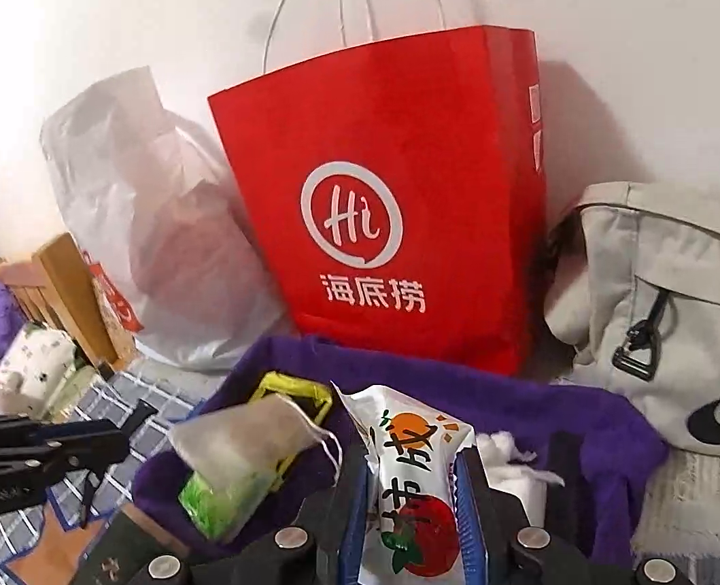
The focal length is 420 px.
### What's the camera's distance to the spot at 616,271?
Depth: 23.3 centimetres.

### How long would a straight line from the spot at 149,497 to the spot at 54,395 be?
About 100.0 centimetres, straight-line.

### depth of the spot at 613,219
Maybe 22.3 centimetres.

